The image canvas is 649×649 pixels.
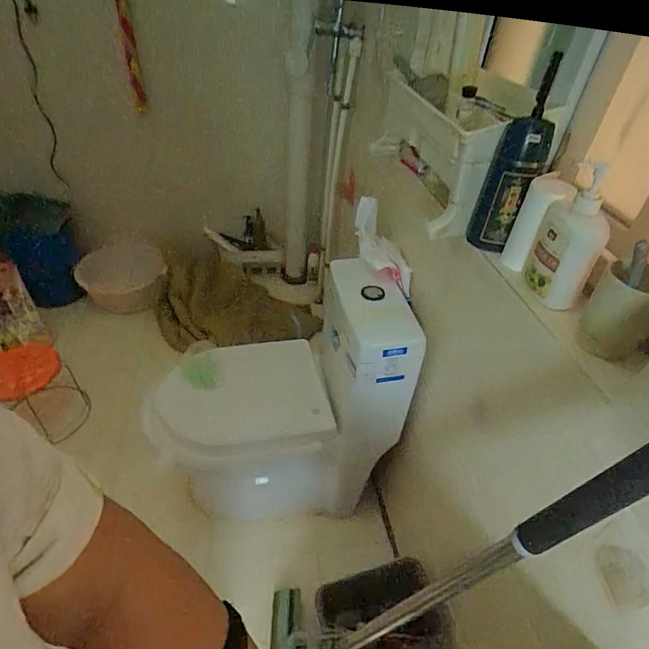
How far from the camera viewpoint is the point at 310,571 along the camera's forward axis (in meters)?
1.227

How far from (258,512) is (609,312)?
1.082 metres

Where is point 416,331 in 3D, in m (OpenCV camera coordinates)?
(0.190, 0.014, 0.877)

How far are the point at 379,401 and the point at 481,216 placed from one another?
456 mm

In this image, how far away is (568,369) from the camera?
54.9 centimetres

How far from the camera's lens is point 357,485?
1.185 m

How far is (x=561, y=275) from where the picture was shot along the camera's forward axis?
1.891ft

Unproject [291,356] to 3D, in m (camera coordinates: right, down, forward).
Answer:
(-0.090, 0.087, 1.163)

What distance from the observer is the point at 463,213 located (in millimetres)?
750

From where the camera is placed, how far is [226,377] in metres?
1.124

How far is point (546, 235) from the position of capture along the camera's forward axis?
0.592m

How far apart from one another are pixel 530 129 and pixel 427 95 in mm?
514

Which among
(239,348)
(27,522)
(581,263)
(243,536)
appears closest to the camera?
(27,522)

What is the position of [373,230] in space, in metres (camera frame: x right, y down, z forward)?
(0.119, -0.225, 1.018)

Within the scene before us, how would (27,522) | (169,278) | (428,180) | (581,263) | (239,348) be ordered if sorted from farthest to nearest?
(169,278) → (239,348) → (428,180) → (581,263) → (27,522)

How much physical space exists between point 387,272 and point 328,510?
2.491ft

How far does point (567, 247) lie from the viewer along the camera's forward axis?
0.557 m

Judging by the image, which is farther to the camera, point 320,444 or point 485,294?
point 320,444

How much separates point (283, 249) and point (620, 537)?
66.62 inches

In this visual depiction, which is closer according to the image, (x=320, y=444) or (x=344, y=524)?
(x=320, y=444)

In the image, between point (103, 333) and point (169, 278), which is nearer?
point (103, 333)

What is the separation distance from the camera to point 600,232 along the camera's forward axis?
53.7 cm

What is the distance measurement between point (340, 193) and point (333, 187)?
83 millimetres
